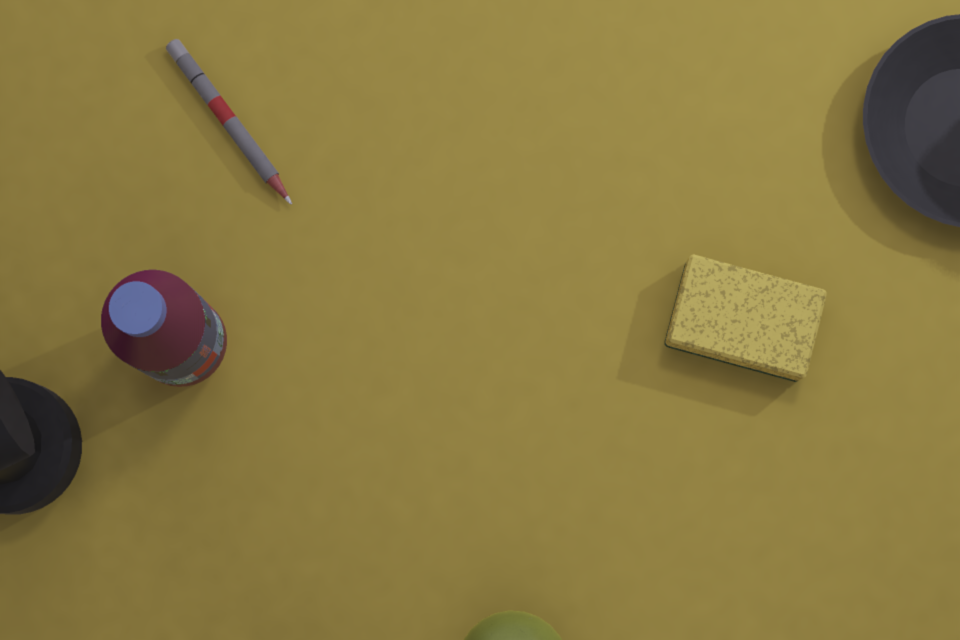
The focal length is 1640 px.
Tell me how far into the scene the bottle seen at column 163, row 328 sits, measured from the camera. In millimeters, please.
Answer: 944
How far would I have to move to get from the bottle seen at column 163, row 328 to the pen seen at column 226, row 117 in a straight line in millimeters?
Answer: 193
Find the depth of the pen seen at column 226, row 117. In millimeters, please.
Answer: 1078
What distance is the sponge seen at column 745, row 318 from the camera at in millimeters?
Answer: 1042
